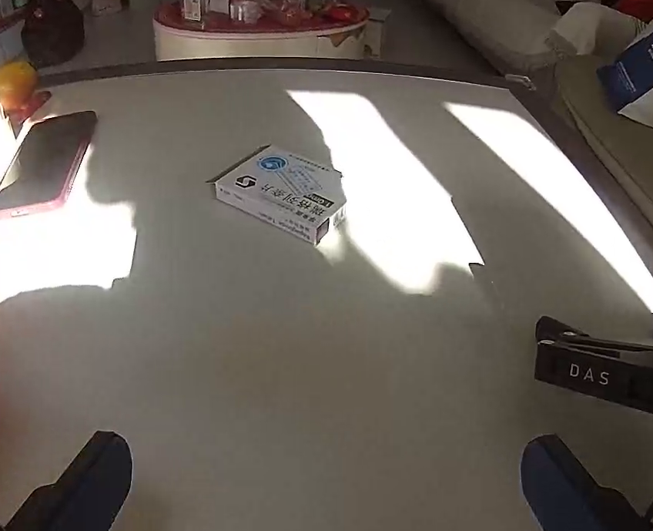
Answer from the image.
Query: Can you tell me which is farther away, pixel [292, 297] or pixel [534, 102]?
Result: Pixel [534, 102].
Query: In terms of depth, which comes first from the camera: pixel [179, 490] or pixel [164, 323]?
Result: Pixel [179, 490].
Query: Work out how far pixel [28, 125] is from the camera's viewpoint. A rough figure will do. Say it as you would aloud.
Result: Four hundred twenty-eight millimetres.
Query: From where this photo was taken, how far away is pixel [256, 53]? A rough figure will do. Say it as you would aloud.
Result: One thousand two hundred ninety-eight millimetres.
Query: Give me the direct distance from pixel [256, 53] to pixel [164, 323]. A rough figure will do. Say it as you would aloud.
Result: One thousand two hundred thirty-nine millimetres.
Query: At what distance from the camera does pixel [442, 32] appear? A rough figure will do. Say it as you would aloud.
Result: Two thousand five hundred thirty-nine millimetres.
